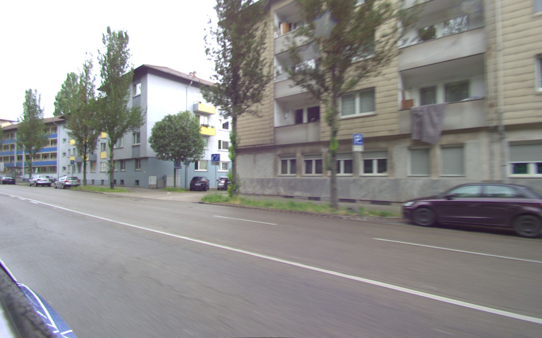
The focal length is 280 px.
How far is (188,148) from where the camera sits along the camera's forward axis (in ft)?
93.5

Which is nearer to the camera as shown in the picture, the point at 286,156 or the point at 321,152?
the point at 321,152

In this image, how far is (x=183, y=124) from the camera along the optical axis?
26.4 meters

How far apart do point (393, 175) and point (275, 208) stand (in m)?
6.30

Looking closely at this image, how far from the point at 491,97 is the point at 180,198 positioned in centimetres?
1598

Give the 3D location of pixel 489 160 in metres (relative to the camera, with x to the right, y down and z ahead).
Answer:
(9.13, -0.31, 11.55)

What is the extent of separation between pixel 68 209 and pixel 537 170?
1812cm

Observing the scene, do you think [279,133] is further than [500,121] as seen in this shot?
Yes

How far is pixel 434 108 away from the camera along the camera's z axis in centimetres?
1258

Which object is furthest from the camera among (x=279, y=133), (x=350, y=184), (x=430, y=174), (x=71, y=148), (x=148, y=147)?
(x=71, y=148)

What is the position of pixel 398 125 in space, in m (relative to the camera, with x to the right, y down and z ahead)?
(6.34, -1.98, 13.54)

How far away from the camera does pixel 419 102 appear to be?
46.4ft

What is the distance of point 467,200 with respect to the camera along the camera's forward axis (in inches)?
321

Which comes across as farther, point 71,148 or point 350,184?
point 71,148

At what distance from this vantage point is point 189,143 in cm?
2757

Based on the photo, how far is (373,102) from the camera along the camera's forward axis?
1474 centimetres

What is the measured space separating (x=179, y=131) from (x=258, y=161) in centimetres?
1036

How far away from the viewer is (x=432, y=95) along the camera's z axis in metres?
13.9

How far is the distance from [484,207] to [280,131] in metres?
12.0

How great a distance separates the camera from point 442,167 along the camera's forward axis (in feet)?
41.8

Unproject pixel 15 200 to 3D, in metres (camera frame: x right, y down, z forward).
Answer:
(-13.00, 1.64, 14.54)

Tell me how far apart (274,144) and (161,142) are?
12.8m

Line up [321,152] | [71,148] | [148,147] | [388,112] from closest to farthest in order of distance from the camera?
[388,112] < [321,152] < [148,147] < [71,148]
